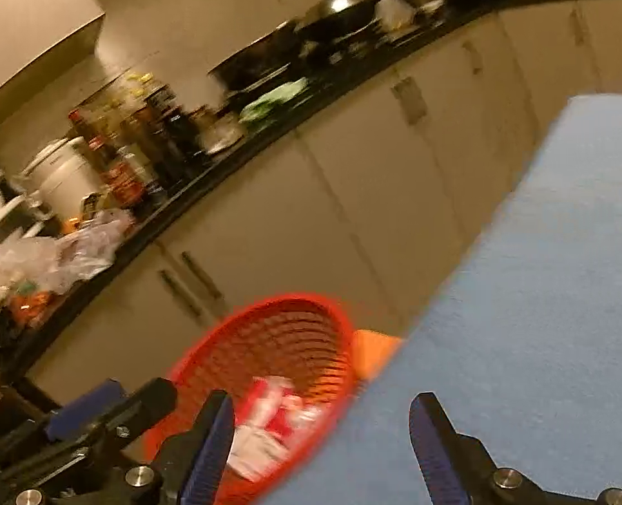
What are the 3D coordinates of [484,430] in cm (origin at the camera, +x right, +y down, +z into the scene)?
(9.1, 9.1, 17.7)

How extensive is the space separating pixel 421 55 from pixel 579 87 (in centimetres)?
76.5

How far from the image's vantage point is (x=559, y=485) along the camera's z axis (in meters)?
0.132

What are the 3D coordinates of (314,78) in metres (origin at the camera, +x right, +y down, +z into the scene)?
(0.007, -0.482, 1.016)

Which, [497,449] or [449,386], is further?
[449,386]

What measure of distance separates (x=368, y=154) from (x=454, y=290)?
0.788 metres

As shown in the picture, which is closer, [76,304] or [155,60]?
[76,304]

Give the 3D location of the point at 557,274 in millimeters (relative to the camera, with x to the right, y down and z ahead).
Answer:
(167, 11, 230)

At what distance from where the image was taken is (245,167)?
0.816m

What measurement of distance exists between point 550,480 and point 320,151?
858 millimetres

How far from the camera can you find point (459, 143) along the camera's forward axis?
4.019ft

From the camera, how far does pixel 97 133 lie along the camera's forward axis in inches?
30.64

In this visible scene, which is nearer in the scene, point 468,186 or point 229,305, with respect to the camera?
point 229,305

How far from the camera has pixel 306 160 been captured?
2.957ft

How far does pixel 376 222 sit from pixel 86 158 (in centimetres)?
77.7

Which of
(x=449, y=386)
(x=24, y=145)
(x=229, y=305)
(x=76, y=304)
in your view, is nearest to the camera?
(x=449, y=386)

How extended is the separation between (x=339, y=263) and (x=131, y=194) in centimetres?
53.5

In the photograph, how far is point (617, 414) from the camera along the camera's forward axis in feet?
0.462

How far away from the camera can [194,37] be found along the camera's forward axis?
1186 millimetres

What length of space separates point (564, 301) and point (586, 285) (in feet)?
0.067

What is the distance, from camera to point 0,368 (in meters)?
0.578

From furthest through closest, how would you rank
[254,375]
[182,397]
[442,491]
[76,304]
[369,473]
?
[76,304] > [254,375] > [182,397] > [369,473] > [442,491]

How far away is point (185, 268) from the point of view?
30.51 inches
